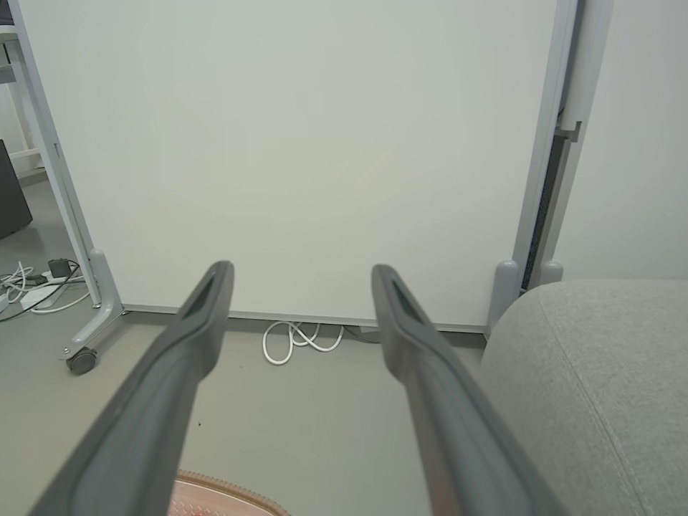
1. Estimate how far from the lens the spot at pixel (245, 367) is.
80.4 cm.
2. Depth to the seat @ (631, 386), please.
30.0 cm.
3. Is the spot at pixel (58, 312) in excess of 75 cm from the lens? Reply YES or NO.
YES.
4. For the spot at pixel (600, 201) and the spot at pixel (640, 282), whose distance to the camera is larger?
The spot at pixel (600, 201).
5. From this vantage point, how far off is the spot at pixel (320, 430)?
66.1 cm.
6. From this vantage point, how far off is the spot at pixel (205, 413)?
68.3 cm.
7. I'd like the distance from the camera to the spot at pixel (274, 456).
61.0 cm.
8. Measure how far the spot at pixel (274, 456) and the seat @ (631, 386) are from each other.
53.3 cm.
